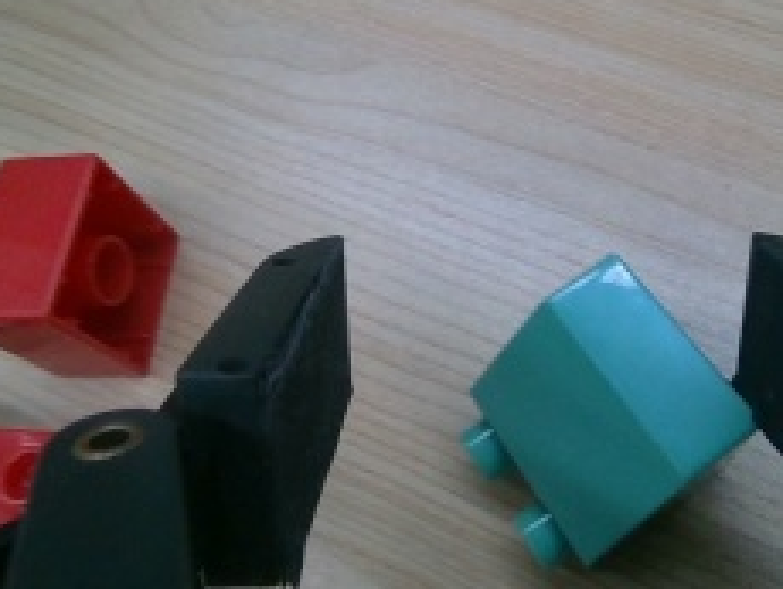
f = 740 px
Is the width of the teal brick @ column 611, row 410 above 6 cm?
No.
From this vantage point, how far off is the red brick @ column 62, row 263? Reply in plain English.
12.1 cm or so.
Depth to the teal brick @ column 611, row 410, please. Reply in plain English.
About 10.2 cm from the camera.
